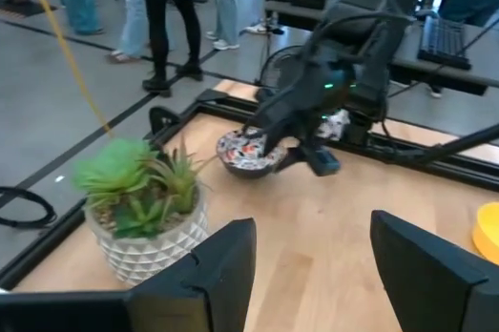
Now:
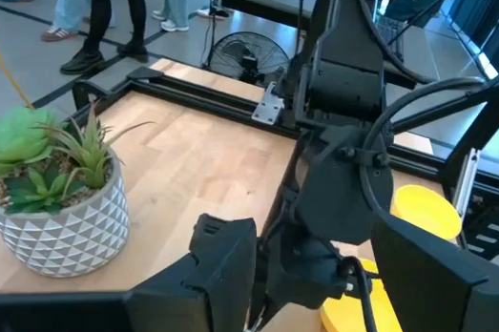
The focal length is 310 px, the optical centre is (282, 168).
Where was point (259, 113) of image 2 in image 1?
[322, 129]
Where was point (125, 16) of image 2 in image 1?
[182, 39]
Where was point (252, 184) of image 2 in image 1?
[322, 202]
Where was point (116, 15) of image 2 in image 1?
[175, 39]
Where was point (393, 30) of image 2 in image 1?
[456, 33]
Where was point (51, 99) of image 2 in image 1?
[122, 118]
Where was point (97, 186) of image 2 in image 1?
[186, 211]
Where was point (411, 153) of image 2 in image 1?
[489, 166]
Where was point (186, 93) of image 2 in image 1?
[250, 112]
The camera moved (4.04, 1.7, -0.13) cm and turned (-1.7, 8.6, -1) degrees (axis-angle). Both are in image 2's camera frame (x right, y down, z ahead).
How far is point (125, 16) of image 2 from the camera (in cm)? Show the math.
Same point in image 1: (182, 39)
Lens distortion: small
Without the rotation = (182, 39) rotated by (1.7, -8.6, 1) degrees = (128, 17)
Shift in x = 128 - 125 = 3 px, too small to triangulate
Depth by eye: about 298.6 cm
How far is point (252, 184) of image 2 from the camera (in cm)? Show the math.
Same point in image 1: (322, 202)
Lens distortion: small
Without the rotation = (322, 202) rotated by (1.7, -8.6, 1) degrees = (275, 193)
Shift in x = 275 - 252 = 23 px
Pixels from centre = 275 - 282 = -7 px
Depth = (focal length * move right - pixels from centre * move ahead) / shift = (310 * 4.04 - (-7) * (-0.13)) / 23 = (1252.4 - 0.91) / 23 = 1251.49 / 23 = 54.4 cm
